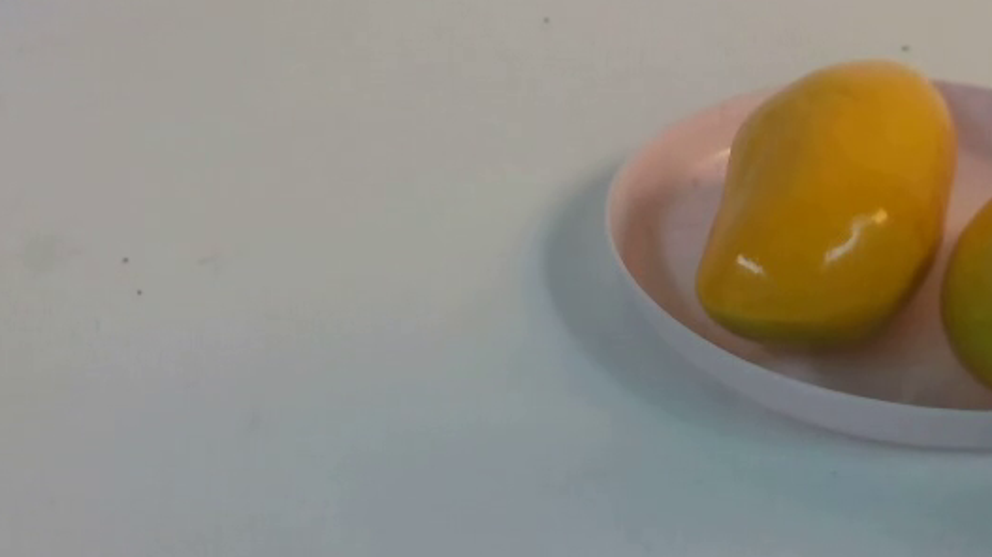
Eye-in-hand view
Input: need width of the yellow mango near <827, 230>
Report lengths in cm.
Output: Approx. 6.1cm
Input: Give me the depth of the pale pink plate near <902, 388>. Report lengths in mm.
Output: Approx. 323mm
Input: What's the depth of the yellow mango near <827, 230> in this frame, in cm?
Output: Approx. 29.9cm
